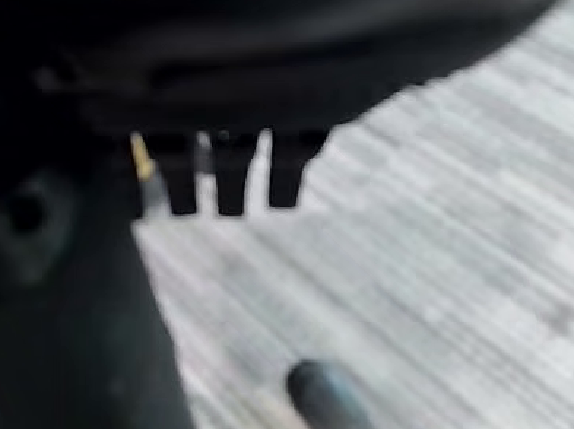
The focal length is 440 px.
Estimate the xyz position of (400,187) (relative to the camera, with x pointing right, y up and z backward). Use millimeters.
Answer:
(147, 35, -598)

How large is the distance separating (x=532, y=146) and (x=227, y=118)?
62.1 cm

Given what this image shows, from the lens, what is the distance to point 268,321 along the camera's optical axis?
1.874 ft

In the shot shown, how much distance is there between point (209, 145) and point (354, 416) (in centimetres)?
47.0

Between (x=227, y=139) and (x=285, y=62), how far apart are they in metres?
0.06

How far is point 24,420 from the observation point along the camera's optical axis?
0.219 feet

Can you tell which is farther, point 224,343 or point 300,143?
point 224,343

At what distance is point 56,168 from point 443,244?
0.56 meters

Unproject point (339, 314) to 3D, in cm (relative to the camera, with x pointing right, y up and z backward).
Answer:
(6.5, -12.7, -56.3)

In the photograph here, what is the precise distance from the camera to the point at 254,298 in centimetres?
58.2

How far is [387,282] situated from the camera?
1.861 ft

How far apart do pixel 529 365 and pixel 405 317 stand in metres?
0.14

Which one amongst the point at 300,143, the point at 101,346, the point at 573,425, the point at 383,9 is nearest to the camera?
the point at 383,9

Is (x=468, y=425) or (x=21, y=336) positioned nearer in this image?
(x=21, y=336)

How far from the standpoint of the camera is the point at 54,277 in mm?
59

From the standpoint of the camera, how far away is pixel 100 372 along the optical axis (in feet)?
0.23

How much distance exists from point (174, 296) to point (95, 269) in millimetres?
558

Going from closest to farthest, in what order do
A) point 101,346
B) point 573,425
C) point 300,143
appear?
point 101,346 < point 300,143 < point 573,425

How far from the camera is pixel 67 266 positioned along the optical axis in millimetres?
61

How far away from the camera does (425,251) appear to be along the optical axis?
0.57 meters

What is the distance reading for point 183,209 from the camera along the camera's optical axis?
0.449 ft

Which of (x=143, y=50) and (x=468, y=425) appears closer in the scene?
(x=143, y=50)

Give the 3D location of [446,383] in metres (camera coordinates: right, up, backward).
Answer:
(0.181, -0.195, -0.530)
